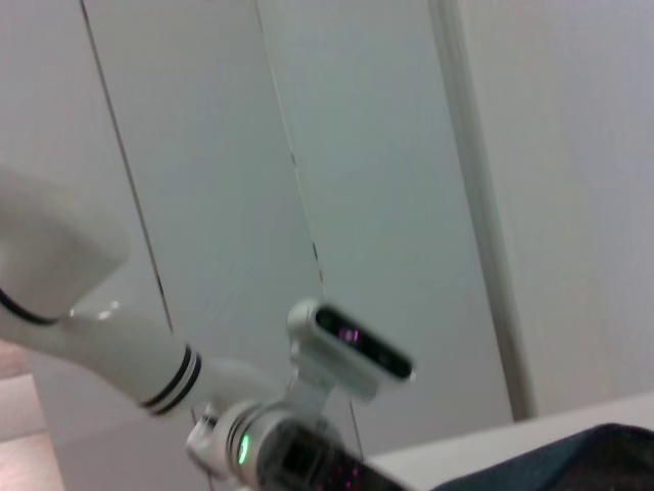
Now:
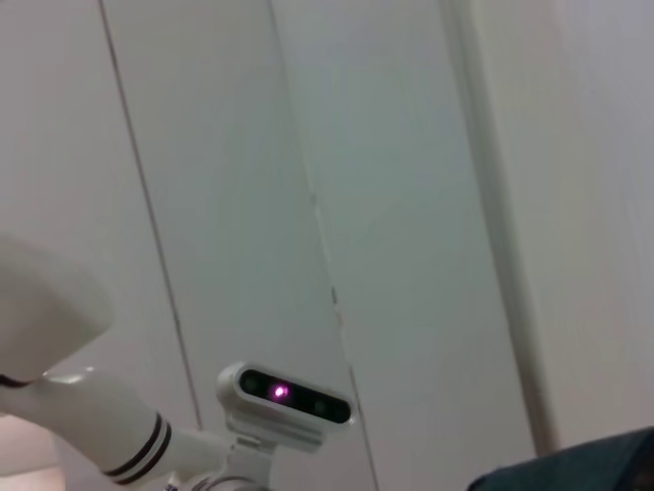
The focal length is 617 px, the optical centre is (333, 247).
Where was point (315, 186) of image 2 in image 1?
[292, 151]
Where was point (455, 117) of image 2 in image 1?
[429, 80]
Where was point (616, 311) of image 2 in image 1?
[584, 266]
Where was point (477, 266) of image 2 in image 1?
[452, 227]
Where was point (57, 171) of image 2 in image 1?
[32, 139]
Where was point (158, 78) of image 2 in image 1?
[132, 43]
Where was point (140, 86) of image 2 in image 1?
[113, 51]
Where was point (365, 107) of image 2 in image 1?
[341, 71]
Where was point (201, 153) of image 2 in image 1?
[178, 119]
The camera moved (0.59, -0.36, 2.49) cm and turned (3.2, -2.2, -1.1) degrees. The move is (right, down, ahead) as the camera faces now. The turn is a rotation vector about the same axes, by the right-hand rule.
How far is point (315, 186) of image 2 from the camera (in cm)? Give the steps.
Same point in image 1: (292, 151)
Lens distortion: small
Without the rotation = (292, 151) rotated by (-3.2, 2.2, 1.1) degrees = (317, 186)
Parallax in x = 317 - 315 = 2 px, too small to triangulate
Estimated depth ≈ 130.2 cm
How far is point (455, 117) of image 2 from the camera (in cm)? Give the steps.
Same point in image 1: (429, 80)
Lens distortion: small
Without the rotation = (429, 80) rotated by (-3.2, 2.2, 1.1) degrees = (455, 118)
Parallax in y = 118 - 117 = 1 px, too small to triangulate
Estimated depth ≈ 127.2 cm
